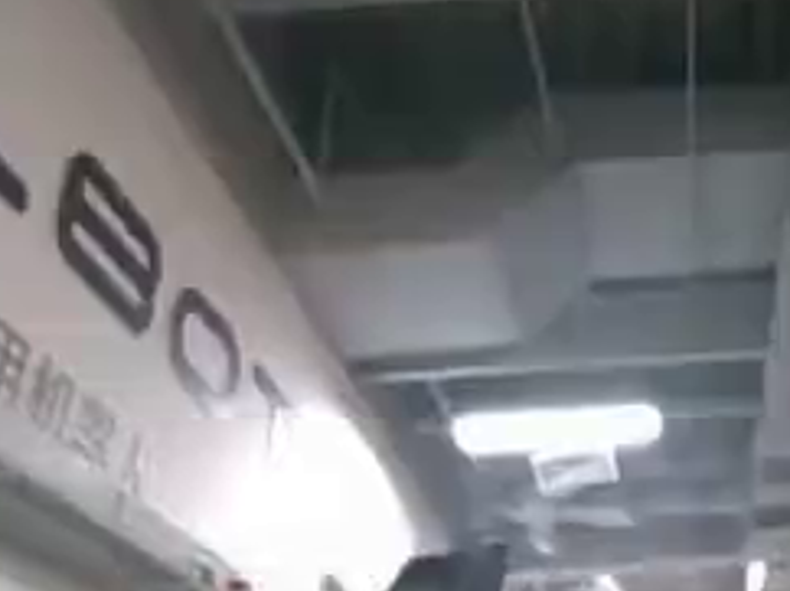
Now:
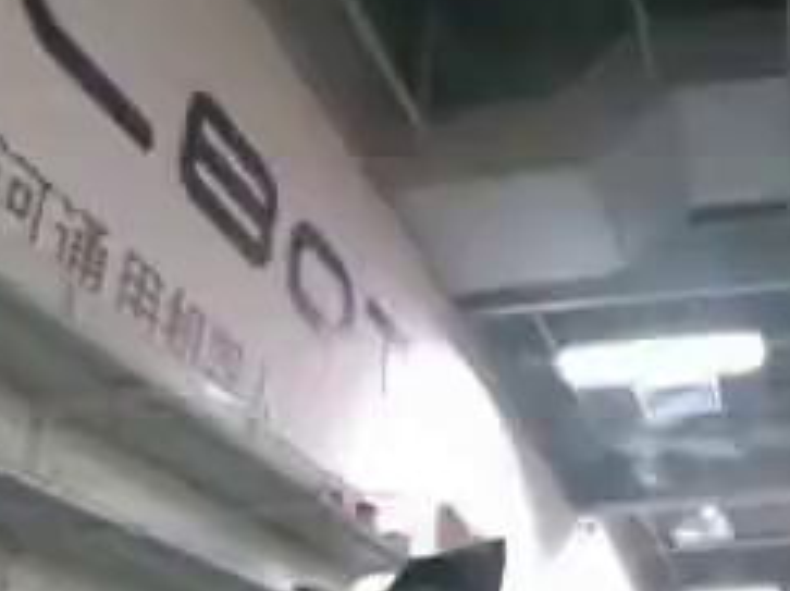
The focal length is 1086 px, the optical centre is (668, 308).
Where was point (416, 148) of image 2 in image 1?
[312, 214]
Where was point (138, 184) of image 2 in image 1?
[8, 247]
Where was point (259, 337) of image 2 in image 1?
[134, 406]
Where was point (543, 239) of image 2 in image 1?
[439, 308]
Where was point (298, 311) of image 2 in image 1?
[179, 378]
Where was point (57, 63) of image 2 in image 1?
out of view
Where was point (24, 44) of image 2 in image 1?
out of view
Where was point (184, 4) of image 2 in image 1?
[70, 64]
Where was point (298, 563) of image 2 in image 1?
out of view
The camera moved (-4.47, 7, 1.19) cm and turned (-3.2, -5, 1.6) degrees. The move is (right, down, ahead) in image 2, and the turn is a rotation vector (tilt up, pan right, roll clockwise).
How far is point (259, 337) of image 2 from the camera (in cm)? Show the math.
Same point in image 1: (134, 406)
Lens distortion: small
With the camera's turn undone = (134, 406) rotated by (3.2, 5, -1.6) degrees = (251, 356)
Parallax in y = 356 − 337 = 19 px
Pixels from centre = 356 − 308 = 48 px
Depth = (focal length × move down − pixels from centre × move ahead) ÷ parallax = (1086 × 7 − 48 × 1.19) ÷ 19 = (7602 − 57.12) ÷ 19 = 7544.88 ÷ 19 = 397.1 cm
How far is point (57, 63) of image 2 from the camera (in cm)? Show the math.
Same point in image 1: out of view, so can't triangulate
Depth ≈ 283.3 cm
